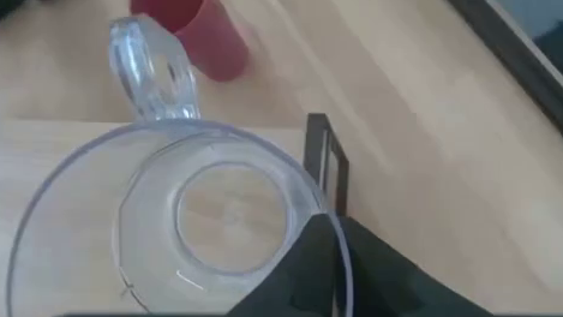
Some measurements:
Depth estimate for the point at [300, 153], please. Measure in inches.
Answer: About 11.0 in from the camera.
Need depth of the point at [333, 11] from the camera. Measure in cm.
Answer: Roughly 45.2 cm from the viewpoint.
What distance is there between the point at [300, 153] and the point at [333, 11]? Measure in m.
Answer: Best guess: 0.244 m.
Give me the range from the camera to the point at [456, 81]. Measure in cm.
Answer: Looks like 40.1 cm.
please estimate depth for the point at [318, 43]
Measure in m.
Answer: The camera is 0.450 m from the point at [318, 43].
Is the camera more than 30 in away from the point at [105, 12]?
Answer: No
